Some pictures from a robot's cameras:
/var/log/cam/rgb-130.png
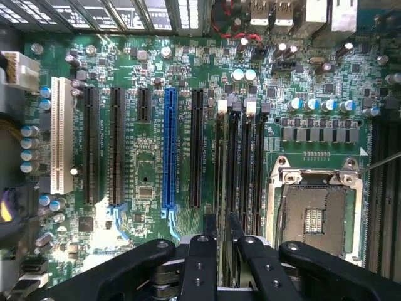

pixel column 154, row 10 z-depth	19 centimeters.
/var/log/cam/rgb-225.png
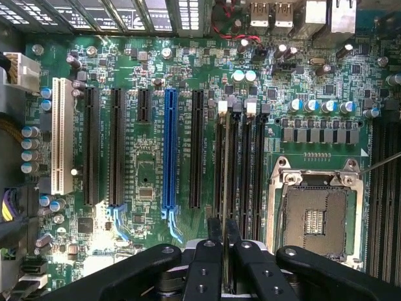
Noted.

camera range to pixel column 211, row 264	9 centimeters.
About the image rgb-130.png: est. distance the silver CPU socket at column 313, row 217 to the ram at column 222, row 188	8 centimeters.
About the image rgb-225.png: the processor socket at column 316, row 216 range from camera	20 centimeters.
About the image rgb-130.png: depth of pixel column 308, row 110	19 centimeters.
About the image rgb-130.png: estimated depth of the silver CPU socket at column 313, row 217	19 centimeters.
